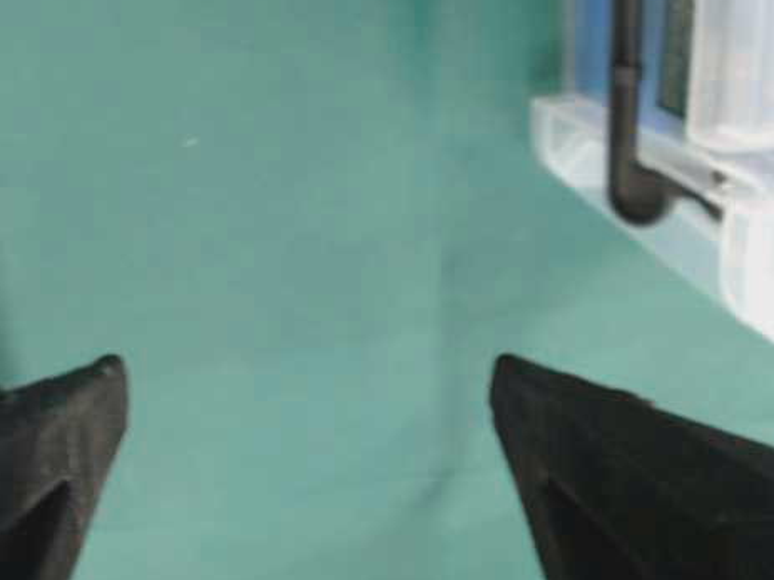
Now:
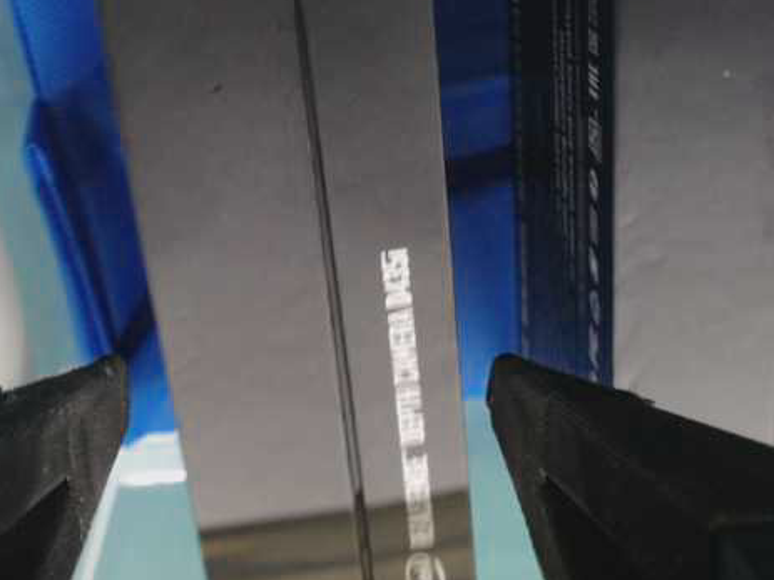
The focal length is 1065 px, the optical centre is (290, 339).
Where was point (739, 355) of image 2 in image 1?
out of view
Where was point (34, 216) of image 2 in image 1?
out of view
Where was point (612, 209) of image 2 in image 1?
out of view
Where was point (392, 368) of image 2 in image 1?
out of view
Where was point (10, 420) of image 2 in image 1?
on the gripper
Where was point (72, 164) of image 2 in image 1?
out of view
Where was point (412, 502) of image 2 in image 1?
out of view
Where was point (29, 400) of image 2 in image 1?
on the gripper
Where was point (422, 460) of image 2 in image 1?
out of view
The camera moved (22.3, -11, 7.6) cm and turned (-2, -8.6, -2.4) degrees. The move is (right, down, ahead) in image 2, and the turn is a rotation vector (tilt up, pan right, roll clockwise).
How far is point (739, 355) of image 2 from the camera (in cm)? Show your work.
Match in image 1: out of view, so can't triangulate
Depth ~ 18.8 cm
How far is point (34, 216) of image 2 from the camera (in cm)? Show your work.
Match in image 1: out of view, so can't triangulate
Depth ~ 22.9 cm
